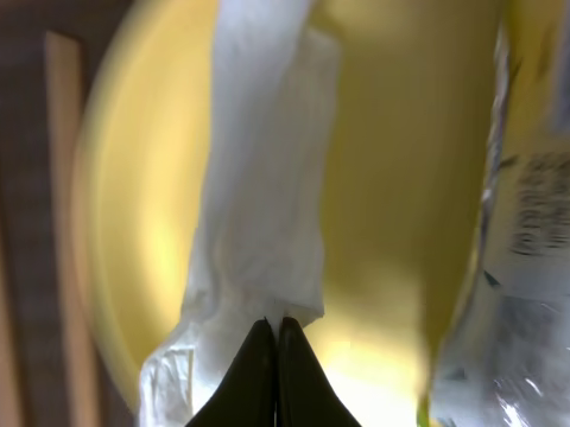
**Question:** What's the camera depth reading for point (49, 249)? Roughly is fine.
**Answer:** Somewhere near 6 inches.

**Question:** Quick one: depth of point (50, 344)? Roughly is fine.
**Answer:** Somewhere near 6 inches.

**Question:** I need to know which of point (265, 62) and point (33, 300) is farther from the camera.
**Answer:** Point (33, 300) sits farther back.

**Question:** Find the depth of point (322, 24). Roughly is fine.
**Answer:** Estimated at 4 inches.

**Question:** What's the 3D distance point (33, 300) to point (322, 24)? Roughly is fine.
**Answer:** Roughly 6 inches.

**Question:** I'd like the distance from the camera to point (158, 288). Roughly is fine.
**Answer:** Approximately 5 inches.

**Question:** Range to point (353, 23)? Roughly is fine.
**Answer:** The depth is 4 inches.

